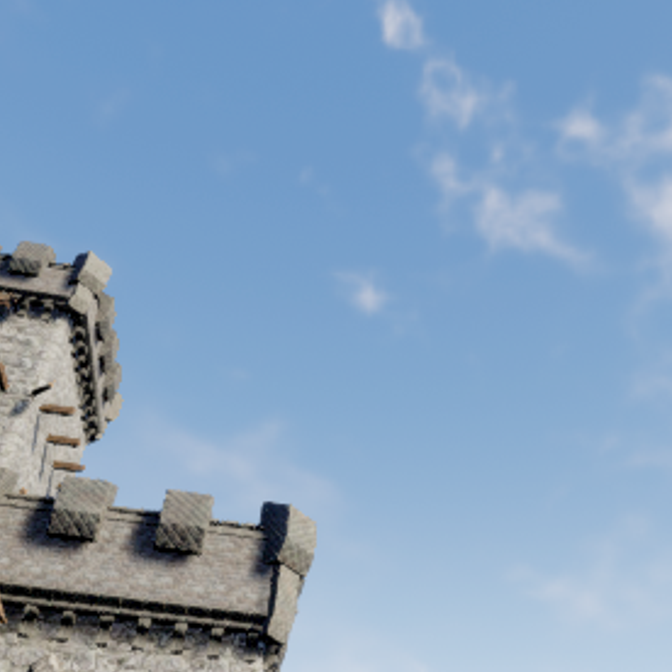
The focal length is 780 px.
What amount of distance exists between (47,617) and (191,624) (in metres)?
3.87

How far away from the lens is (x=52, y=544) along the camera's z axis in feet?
73.9

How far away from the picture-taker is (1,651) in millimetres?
20719

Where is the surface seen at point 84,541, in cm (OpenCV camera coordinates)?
(-718, 605, 2267)

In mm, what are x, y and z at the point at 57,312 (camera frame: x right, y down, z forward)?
(-12487, -843, 36206)

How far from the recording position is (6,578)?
2168 centimetres

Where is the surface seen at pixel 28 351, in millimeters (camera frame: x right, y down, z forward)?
(-13139, 877, 34437)

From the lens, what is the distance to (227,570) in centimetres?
2266

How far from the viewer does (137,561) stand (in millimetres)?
22502

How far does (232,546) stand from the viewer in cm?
2320

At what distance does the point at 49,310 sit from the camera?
1414 inches

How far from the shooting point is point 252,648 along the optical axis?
848 inches

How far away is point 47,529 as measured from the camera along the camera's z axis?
2251 cm
